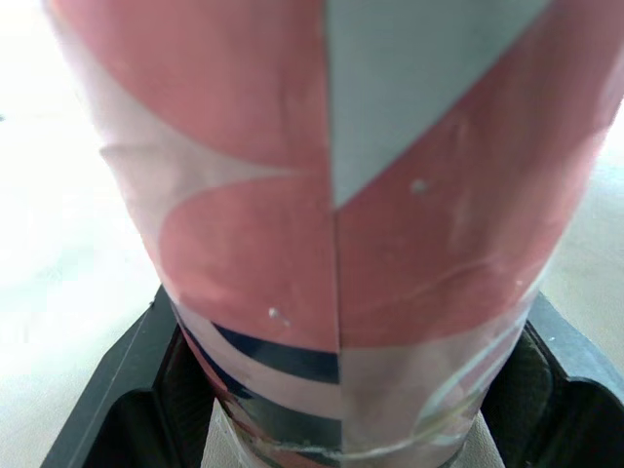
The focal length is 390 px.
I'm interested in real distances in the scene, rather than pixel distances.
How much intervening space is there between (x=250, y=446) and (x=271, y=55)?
0.066 metres

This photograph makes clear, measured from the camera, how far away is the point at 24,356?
101 millimetres

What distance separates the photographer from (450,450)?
0.231 feet

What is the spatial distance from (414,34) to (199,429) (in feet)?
0.234

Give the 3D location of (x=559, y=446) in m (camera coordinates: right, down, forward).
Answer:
(0.040, 0.034, 0.062)

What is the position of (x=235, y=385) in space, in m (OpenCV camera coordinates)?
(-0.012, 0.024, 0.061)

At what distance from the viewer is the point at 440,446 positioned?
6.6 cm

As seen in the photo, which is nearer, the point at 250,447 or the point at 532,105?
the point at 532,105

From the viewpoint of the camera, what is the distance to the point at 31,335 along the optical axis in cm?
10.5

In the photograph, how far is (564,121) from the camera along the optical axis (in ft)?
0.147

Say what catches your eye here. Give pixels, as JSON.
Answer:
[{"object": "tube", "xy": [331, 214]}]

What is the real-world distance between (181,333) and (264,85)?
0.046 m

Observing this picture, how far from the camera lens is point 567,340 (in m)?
0.062

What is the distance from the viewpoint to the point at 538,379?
6.1cm

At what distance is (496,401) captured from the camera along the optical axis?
70 mm

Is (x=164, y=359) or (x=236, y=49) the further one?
(x=164, y=359)
